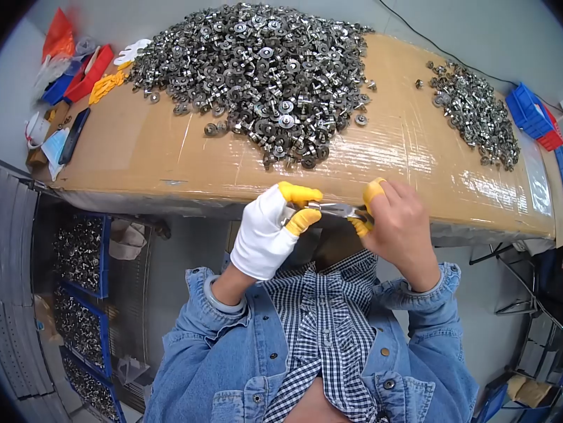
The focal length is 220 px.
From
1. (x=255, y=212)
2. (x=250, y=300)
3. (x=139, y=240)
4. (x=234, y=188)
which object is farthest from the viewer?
(x=139, y=240)

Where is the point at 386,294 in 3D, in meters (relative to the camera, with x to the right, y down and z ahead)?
(0.185, 0.146, 0.330)

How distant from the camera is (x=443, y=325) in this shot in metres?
0.24

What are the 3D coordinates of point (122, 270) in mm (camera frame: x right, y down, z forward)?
(-791, 285, 835)

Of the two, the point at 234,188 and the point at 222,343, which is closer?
the point at 222,343

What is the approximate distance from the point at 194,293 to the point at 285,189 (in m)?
0.22

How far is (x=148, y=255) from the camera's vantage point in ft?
2.81

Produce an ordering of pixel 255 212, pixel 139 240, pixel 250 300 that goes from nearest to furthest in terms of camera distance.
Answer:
1. pixel 255 212
2. pixel 250 300
3. pixel 139 240

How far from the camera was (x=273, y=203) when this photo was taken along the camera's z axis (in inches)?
9.21

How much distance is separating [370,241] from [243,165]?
0.689ft

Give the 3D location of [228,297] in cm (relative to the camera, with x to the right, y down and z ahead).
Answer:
(-7.6, 12.1, 28.5)

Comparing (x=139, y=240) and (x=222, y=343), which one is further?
(x=139, y=240)

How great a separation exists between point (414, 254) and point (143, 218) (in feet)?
3.54

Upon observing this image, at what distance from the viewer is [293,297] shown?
38.4 cm

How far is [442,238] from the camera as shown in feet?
1.14

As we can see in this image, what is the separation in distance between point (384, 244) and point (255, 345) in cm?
20.5

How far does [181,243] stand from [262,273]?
891mm

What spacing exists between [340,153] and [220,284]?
10.42 inches

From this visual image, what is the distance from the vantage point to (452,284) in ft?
0.77

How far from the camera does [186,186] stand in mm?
319

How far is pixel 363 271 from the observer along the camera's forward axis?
1.551ft

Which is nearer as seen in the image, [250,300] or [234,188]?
[234,188]

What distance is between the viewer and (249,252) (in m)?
0.24
